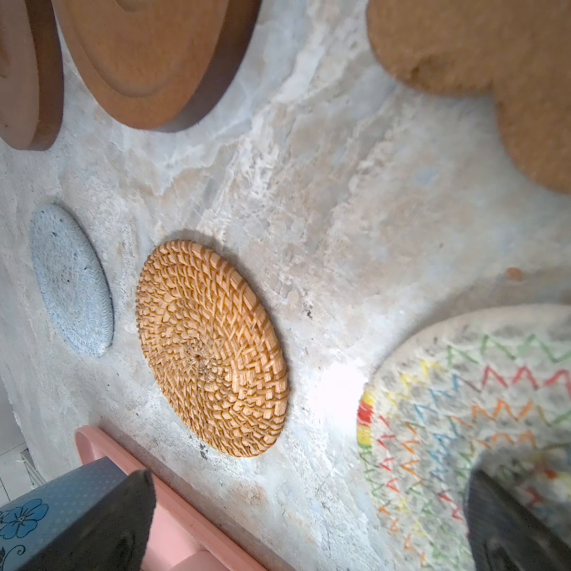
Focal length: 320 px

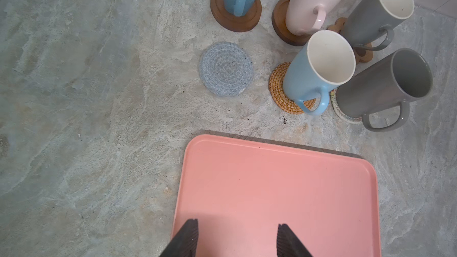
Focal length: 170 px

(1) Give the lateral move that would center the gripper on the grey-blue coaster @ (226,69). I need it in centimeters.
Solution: Left by 1.7cm.
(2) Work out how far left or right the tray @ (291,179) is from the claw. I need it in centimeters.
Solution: Right by 10.7cm.
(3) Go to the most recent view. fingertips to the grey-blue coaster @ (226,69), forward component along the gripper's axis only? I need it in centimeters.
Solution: Roughly 28.8cm.
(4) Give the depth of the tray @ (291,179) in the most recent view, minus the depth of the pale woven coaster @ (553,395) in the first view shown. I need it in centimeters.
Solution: 24.8cm.
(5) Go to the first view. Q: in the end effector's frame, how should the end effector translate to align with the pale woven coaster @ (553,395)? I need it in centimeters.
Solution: Right by 6.3cm, up by 3.5cm.
